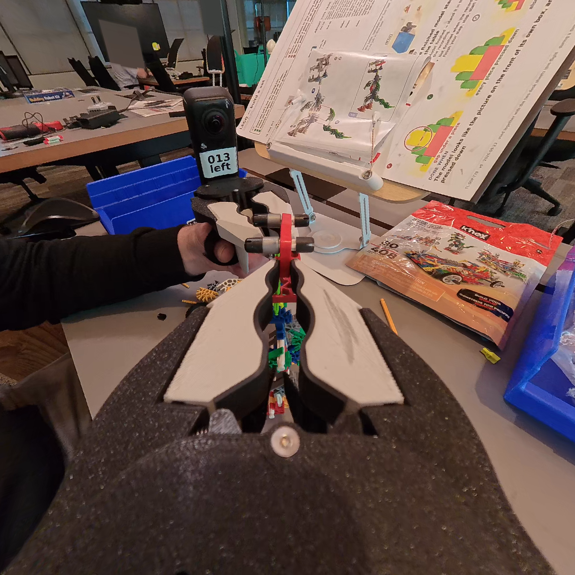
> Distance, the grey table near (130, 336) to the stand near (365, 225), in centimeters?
41.6 centimeters
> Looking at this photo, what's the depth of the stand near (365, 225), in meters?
0.418 meters
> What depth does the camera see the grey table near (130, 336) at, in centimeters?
36.2 centimeters
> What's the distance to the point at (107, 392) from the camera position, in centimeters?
30.4 centimeters
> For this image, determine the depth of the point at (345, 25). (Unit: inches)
14.5 inches
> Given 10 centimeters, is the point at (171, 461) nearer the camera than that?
yes
